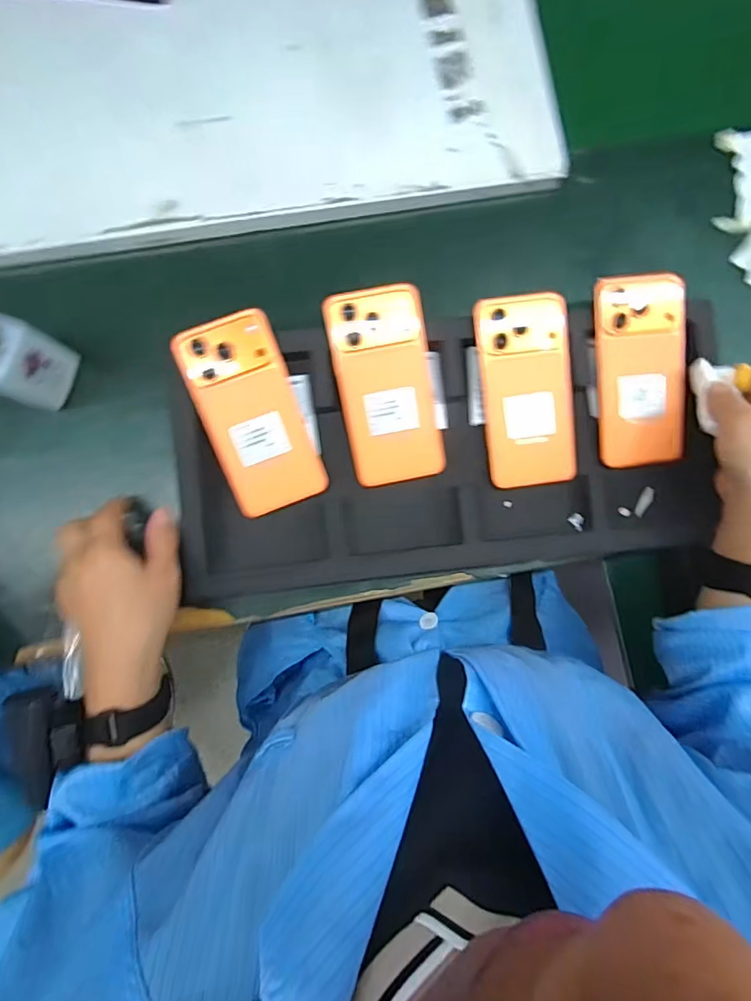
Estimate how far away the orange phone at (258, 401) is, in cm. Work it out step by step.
Edges: (213, 320), (286, 506)
Physical size across the line of sight ≈ 16.8 cm
Apparent size = √((286 − 213)² + (506 − 320)²) = 200 px
Focal length ≈ 500 px
Distance = focal length × physical size / apparent size = 500 × 16.8 / 200 = 42.0 cm
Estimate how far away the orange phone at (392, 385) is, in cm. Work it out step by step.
Edges: (368, 289), (403, 482)
Physical size across the line of sight ≈ 16.8 cm
Apparent size = √((403 − 368)² + (482 − 289)²) = 196 px
Distance = focal length × physical size / apparent size = 500 × 16.8 / 196 = 42.9 cm
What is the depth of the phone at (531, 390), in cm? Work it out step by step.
Edges: (516, 295), (537, 486)
Physical size across the line of sight ≈ 16.8 cm
Apparent size = √((537 − 516)² + (486 − 295)²) = 192 px
Distance = focal length × physical size / apparent size = 500 × 16.8 / 192 = 43.8 cm
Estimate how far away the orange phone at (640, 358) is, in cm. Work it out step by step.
Edges: (639, 275), (639, 466)
Physical size across the line of sight ≈ 17.0 cm
Apparent size = 466 − 275 = 191 px
Distance = focal length × physical size / apparent size = 500 × 17.0 / 191 = 44.5 cm
